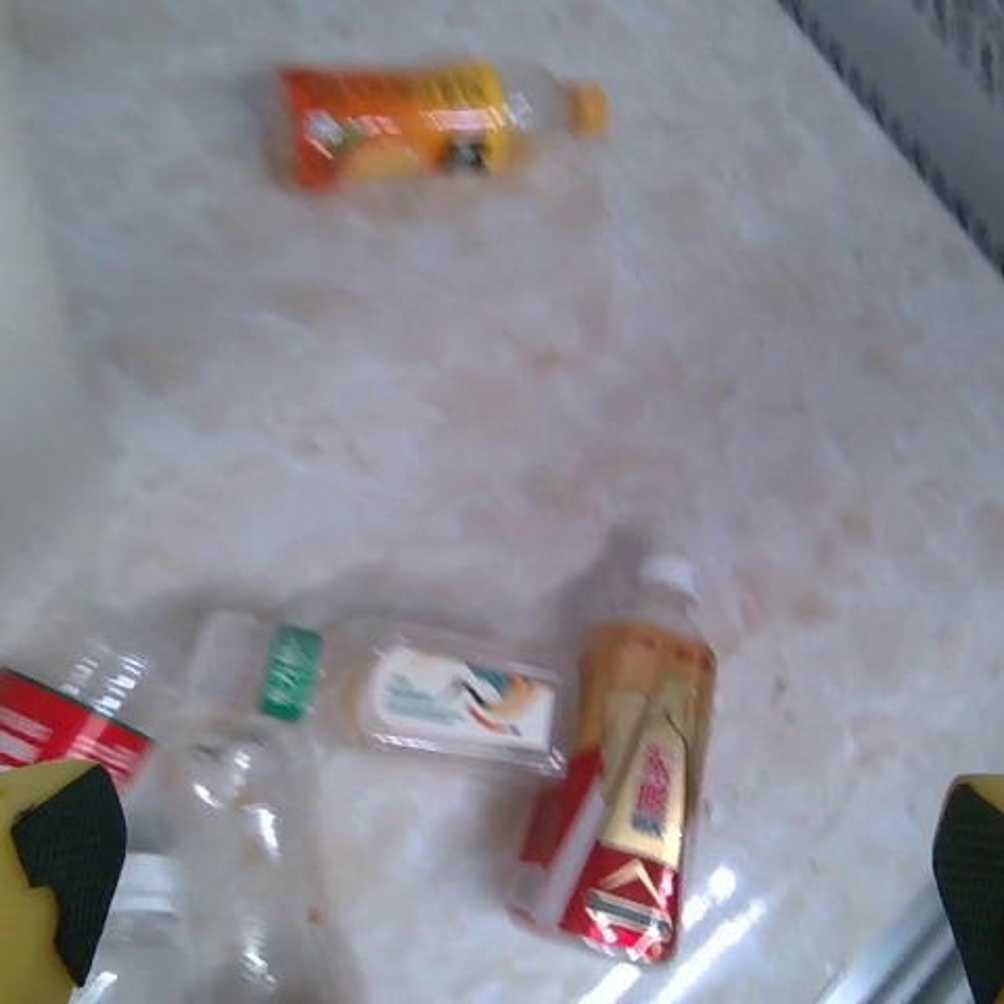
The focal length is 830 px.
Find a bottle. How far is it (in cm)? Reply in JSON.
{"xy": [473, 116], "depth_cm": 46.2}
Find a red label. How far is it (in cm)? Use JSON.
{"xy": [26, 722], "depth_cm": 29.2}
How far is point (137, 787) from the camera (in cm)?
34.9
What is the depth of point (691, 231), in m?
0.556
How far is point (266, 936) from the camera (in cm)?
34.5
